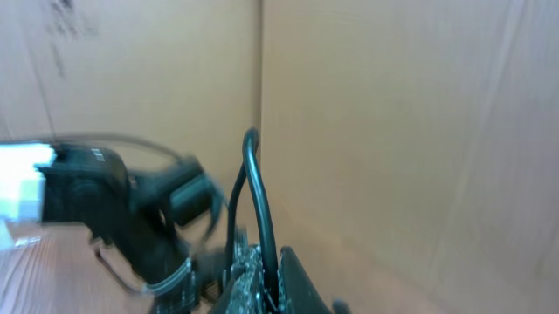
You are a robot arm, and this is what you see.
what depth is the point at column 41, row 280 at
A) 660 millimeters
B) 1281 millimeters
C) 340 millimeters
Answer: A)
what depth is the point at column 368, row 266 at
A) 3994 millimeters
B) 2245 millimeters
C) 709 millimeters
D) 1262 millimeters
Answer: C)
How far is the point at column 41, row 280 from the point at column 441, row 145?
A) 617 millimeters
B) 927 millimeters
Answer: B)
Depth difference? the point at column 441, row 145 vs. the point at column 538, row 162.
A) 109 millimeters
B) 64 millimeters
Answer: A)
